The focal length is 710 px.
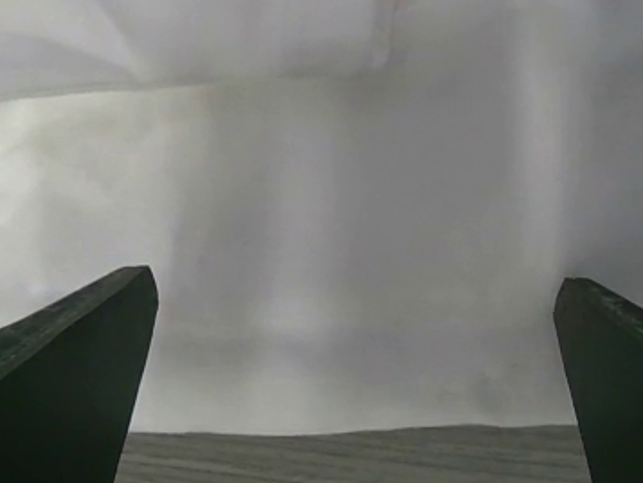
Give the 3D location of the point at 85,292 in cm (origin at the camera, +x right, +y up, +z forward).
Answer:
(-4.3, -0.9, 13.1)

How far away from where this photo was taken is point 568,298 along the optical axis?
5.58 inches

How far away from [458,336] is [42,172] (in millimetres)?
112

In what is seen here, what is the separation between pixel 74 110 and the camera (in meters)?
0.175

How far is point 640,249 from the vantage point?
0.141 meters

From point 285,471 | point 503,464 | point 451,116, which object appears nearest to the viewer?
point 451,116

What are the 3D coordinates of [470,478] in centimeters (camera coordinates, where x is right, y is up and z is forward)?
(3.6, -5.7, 17.0)

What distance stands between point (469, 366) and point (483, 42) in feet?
0.238

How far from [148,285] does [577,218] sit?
9.1 centimetres

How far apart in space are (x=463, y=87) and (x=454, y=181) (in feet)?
0.066

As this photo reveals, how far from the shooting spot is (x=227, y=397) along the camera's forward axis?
185mm

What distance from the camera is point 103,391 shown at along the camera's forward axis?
12.7 cm

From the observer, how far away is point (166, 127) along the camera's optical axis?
0.168m

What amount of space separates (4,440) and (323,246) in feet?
0.279

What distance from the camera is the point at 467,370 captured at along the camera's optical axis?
0.162 meters

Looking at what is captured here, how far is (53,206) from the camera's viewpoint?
185 millimetres

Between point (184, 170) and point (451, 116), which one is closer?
point (451, 116)

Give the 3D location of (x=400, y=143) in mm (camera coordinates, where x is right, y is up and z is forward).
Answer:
(17, 21, 151)

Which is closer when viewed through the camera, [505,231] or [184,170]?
[505,231]

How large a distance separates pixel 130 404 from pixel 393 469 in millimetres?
70

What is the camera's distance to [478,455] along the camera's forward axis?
168 mm

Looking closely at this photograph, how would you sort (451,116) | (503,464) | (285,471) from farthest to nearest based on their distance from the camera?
(285,471) > (503,464) > (451,116)

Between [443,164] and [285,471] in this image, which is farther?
[285,471]
